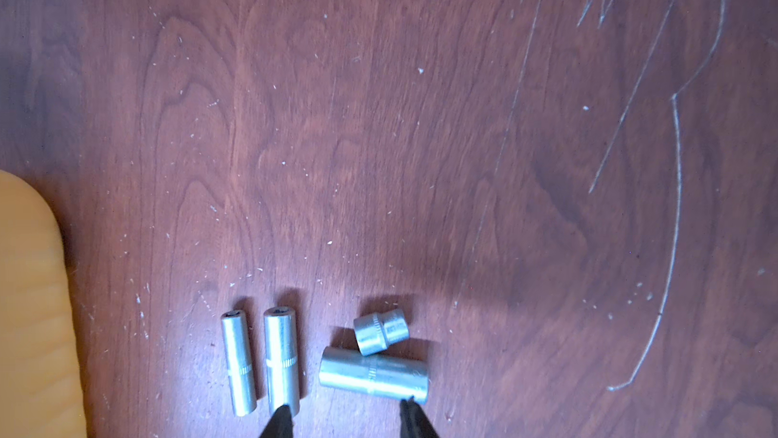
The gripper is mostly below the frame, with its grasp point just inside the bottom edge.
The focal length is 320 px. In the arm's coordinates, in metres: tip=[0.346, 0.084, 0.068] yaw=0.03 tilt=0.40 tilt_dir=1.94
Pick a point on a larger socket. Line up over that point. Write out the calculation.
Larger socket: at (374, 374)
Spot straight below the gripper: (370, 359)
Error right in the image ~ 0.001 m
Error up in the image ~ -0.006 m
Image right, in the arm's axes = (cos(yaw), sin(yaw)) = (cos(0.03), sin(0.03)) = (1.000, 0.030)
Image up, in the arm's axes = (-sin(yaw), cos(yaw)) = (-0.030, 1.000)
Move = error right * image right + error up * image up = 0.001 * (1.000, 0.030) + (-0.006) * (-0.030, 1.000) = (0.001, -0.006) m
Goal = tip + move = (0.346, 0.084) + (0.001, -0.006) = (0.347, 0.078) m
Distance to move = sqrt(0.001**2 + (-0.006)**2) = 0.006 m
Lined up before moving (within 0.02 m)? 0.006 < 0.02, so yes
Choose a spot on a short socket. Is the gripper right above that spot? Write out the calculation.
Short socket: at (382, 337)
Spot straight below the gripper: (370, 359)
Error right in the image ~ 0.004 m
Error up in the image ~ 0.010 m
Image right, in the arm's axes = (cos(yaw), sin(yaw)) = (cos(0.03), sin(0.03)) = (1.000, 0.030)
Image up, in the arm's axes = (-sin(yaw), cos(yaw)) = (-0.030, 1.000)
Move = error right * image right + error up * image up = 0.004 * (1.000, 0.030) + 0.010 * (-0.030, 1.000) = (0.004, 0.010) m
Goal = tip + move = (0.346, 0.084) + (0.004, 0.010) = (0.350, 0.094) m
Distance to move = sqrt(0.004**2 + 0.010**2) = 0.011 m
Lined up (within 0.02 m)? 0.011 < 0.02, so yes
